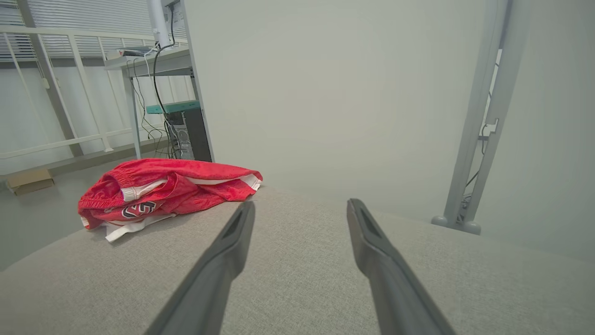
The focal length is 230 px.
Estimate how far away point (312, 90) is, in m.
0.686
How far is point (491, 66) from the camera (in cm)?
46.0
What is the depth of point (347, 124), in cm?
66.7
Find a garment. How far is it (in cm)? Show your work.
Position in the image: (154, 189)
Edge pixels: (159, 159), (176, 214)
Size in the image = sqrt((176 - 159)^2 + (214 - 159)^2) = 58 px
Physical size ≈ 10.0 cm
Depth = focal length * physical size / size in the image = 230 * 10.0 / 58 = 39.7 cm
